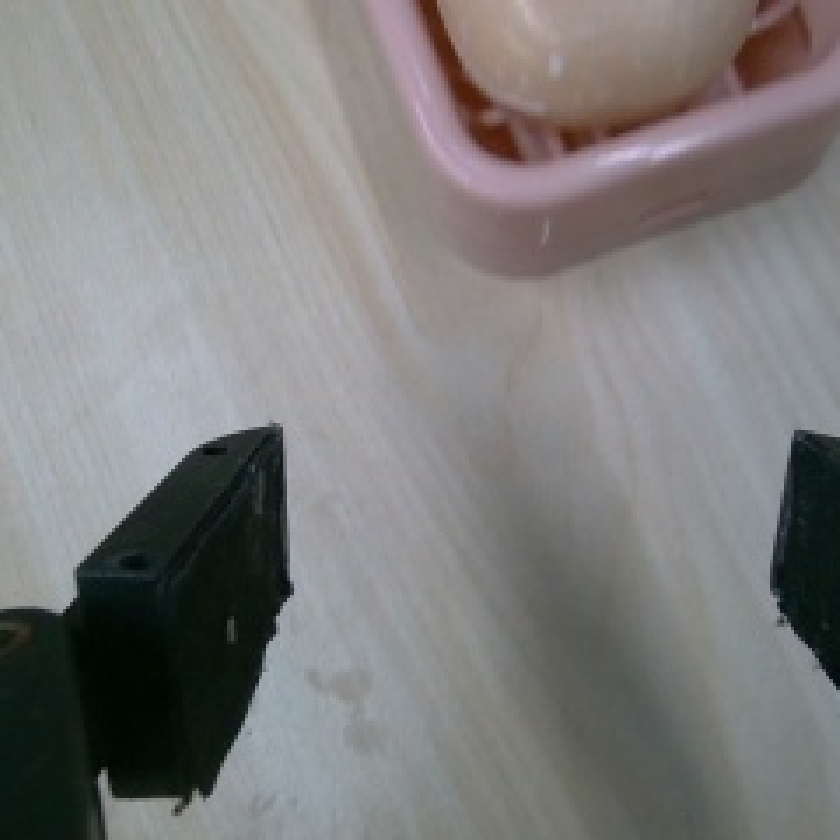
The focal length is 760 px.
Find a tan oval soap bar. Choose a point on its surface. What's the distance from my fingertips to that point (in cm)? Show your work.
Where the fingertips would meet: at (517, 463), depth ≈ 11.2 cm
Tan oval soap bar: at (589, 61), depth ≈ 12.2 cm
Ahead = object depth - fingertip depth = 12.2 - 11.2 = 1.0 cm
Right of the fingertips ≈ 1.2 cm
Down from the fingertips ≈ -6.4 cm
Distance = √(ahead² + right² + down²) = √(1.0² + 1.2² + (-6.4)²) = 6.6 cm
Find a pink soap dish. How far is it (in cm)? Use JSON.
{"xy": [547, 197], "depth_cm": 12.6}
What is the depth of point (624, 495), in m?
0.15
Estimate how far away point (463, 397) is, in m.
0.15
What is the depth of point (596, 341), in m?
0.15
